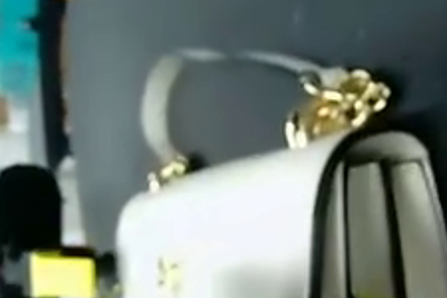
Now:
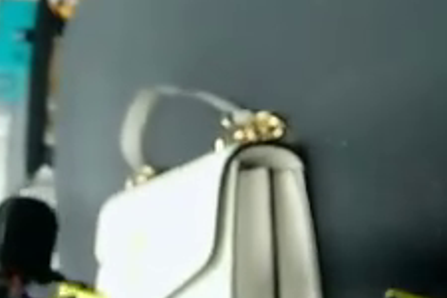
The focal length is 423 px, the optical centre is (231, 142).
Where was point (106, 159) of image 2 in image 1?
[124, 141]
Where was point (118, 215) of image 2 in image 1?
[148, 225]
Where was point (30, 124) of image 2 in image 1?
[47, 115]
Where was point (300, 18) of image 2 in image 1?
out of view
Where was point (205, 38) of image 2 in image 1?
out of view
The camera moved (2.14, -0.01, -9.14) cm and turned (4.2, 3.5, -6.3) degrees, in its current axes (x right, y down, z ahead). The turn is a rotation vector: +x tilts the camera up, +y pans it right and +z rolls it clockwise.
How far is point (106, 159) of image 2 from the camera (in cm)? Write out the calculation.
In image 1: (124, 141)
Lens distortion: too large to triangulate
Depth by eye ≈ 49.6 cm
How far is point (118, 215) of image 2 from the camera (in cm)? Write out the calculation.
In image 1: (148, 225)
Lens distortion: too large to triangulate
Depth by eye ≈ 30.5 cm
